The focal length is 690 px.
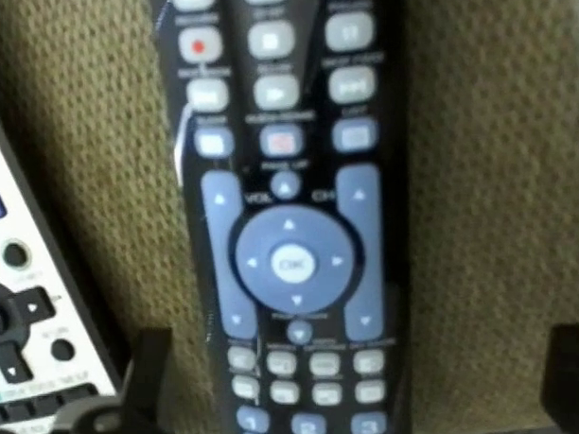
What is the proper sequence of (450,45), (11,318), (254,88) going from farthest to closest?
(11,318) > (450,45) > (254,88)

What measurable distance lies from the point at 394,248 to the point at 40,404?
0.357 feet

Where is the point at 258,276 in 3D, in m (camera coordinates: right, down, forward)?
(-0.007, 0.013, 0.148)

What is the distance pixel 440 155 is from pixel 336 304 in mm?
42

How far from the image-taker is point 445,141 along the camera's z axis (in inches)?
6.30

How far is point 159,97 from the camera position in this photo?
0.559ft

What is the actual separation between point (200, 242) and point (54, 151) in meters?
0.057

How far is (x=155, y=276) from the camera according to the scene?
0.612 feet

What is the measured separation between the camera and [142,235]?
183 mm

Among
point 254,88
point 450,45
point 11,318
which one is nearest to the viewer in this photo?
point 254,88

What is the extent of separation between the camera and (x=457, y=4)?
151mm

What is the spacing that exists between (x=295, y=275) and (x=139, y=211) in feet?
0.180

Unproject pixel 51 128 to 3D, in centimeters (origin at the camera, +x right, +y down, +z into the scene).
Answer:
(-6.2, -2.3, 17.8)

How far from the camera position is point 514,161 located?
0.523ft

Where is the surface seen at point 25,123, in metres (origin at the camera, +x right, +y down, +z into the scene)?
(-0.070, -0.025, 0.180)

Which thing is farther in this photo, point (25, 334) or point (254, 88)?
point (25, 334)

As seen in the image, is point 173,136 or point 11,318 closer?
point 173,136

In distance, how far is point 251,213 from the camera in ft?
0.467

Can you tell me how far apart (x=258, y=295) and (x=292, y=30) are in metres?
0.056

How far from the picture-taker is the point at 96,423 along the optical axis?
0.361 feet

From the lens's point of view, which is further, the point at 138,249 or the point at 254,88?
the point at 138,249

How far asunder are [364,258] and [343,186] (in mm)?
17

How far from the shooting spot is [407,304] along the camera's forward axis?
0.158 meters
